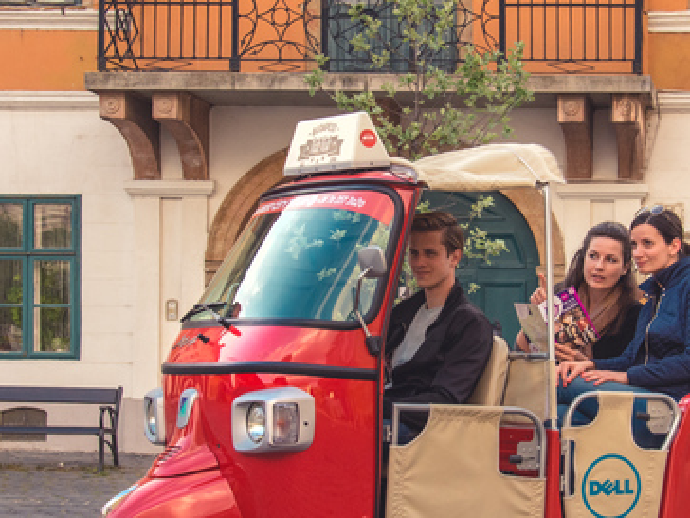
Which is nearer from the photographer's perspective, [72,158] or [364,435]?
[364,435]

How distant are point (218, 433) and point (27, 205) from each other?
1142 centimetres

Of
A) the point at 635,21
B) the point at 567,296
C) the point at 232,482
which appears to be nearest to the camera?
the point at 232,482

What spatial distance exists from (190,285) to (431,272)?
34.0ft

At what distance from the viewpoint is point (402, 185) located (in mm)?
5985

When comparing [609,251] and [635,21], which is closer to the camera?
[609,251]

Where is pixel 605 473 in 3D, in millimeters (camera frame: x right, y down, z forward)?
(1059, 872, 6111)

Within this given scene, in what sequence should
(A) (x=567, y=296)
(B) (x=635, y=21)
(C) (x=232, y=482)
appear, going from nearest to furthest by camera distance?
(C) (x=232, y=482)
(A) (x=567, y=296)
(B) (x=635, y=21)

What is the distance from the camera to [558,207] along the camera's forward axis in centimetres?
1572

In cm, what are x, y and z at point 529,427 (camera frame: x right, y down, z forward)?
(75, 69, 613)

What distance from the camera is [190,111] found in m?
15.7

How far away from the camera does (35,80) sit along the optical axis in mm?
16602

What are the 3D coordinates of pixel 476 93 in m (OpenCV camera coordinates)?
(1.14, -1.43, 13.05)

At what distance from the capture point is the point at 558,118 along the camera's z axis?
15332 millimetres

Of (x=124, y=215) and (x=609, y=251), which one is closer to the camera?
(x=609, y=251)

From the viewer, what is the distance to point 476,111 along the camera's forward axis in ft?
47.0

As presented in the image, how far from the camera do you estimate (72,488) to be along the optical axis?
13520mm

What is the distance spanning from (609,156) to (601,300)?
899 centimetres

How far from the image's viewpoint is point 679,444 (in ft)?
20.4

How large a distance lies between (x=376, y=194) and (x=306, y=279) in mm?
440

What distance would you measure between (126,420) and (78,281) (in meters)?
1.58

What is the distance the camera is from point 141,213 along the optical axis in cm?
1639

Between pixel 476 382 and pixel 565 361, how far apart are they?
1.90 ft
